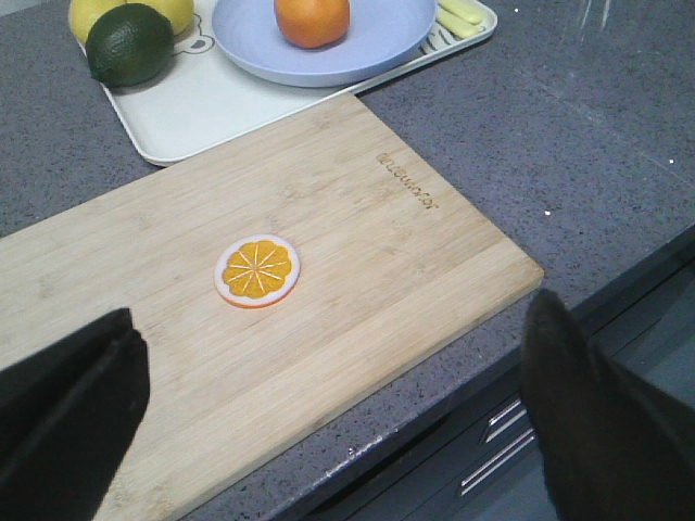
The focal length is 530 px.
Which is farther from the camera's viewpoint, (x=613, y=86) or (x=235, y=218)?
(x=613, y=86)

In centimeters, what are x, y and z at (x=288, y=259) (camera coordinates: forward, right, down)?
(36.0, -4.1, 1.6)

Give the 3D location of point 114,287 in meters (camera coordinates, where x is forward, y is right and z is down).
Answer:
(0.355, -0.155, 0.034)

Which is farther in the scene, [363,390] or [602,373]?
[363,390]

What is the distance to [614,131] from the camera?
17.17 inches

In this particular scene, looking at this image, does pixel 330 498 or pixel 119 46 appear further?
pixel 119 46

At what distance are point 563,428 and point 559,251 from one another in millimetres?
303

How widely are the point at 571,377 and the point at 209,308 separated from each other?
0.287 meters

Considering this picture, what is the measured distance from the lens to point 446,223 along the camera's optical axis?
377 millimetres

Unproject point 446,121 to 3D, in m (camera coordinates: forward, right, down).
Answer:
(0.462, 0.085, -0.100)

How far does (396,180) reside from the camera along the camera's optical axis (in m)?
0.406

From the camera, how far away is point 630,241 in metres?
0.368

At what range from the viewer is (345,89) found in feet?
1.588

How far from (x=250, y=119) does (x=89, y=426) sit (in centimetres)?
42.5

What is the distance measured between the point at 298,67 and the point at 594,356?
1.603 ft

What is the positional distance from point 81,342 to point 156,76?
50.5 cm

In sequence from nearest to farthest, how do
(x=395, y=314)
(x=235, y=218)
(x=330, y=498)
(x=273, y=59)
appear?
(x=330, y=498) → (x=395, y=314) → (x=235, y=218) → (x=273, y=59)

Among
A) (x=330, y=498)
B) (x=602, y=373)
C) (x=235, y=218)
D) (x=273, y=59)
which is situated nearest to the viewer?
(x=602, y=373)

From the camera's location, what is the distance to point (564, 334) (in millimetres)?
89

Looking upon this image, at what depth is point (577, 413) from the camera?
8.3cm

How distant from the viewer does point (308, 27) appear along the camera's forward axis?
1.652ft

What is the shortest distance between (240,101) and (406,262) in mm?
244

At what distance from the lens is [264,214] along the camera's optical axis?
39.2 cm
